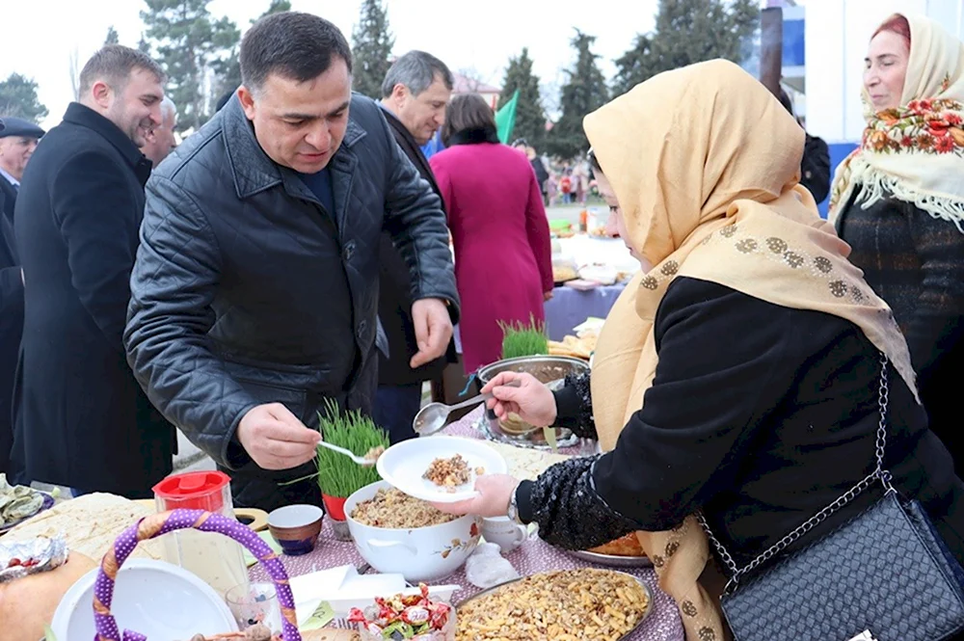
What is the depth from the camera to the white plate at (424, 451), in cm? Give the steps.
Opposite edges: (375, 468), (507, 468)
Real size across the view ≈ 30.0 cm
Size in pixels = 507 - 375 = 132 px
Focal length ≈ 780 px
Depth = focal length * real size / size in pixels = 780 * 30.0 / 132 = 177.3 cm
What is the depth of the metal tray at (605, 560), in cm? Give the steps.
Opposite edges: (568, 554), (650, 561)
Real size across the view ≈ 16.7 cm
Size in pixels = sqrt((650 - 568)^2 + (561 - 554)^2) = 82 px
Depth = focal length * real size / size in pixels = 780 * 16.7 / 82 = 158.9 cm
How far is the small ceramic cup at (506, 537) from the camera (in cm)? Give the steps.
Opposite edges: (481, 534), (527, 534)
Real size across the view ≈ 9.7 cm
Size in pixels = 527 - 481 = 46 px
Depth = focal length * real size / size in pixels = 780 * 9.7 / 46 = 164.5 cm
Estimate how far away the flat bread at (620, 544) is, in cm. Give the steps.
Opposite edges: (590, 552), (636, 534)
Real size across the view ≈ 10.1 cm
Size in pixels = sqrt((636 - 590)^2 + (552 - 534)^2) = 49 px
Depth = focal length * real size / size in pixels = 780 * 10.1 / 49 = 160.8 cm
